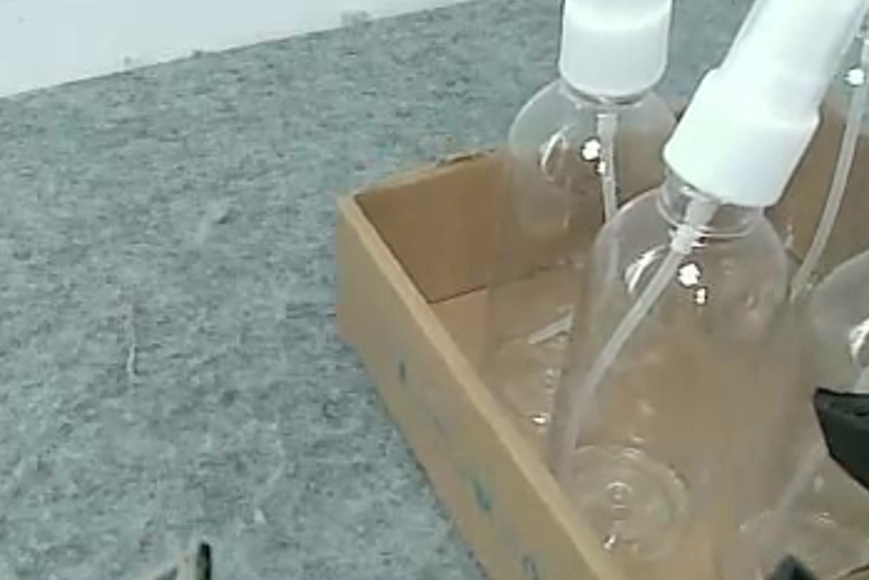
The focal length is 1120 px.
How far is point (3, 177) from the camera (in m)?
0.43
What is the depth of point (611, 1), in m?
0.26
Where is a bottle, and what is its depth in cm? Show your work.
Pixel: (688, 277)
Edges: (612, 222), (787, 271)
Span in the image = √((787 - 612)² + (271 - 222)²) = 182 px
Physical span ≈ 3.9 cm
Distance from the camera = focal length · physical span / span in the image = 1120 · 3.9 / 182 = 24.0 cm
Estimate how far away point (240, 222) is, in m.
0.41
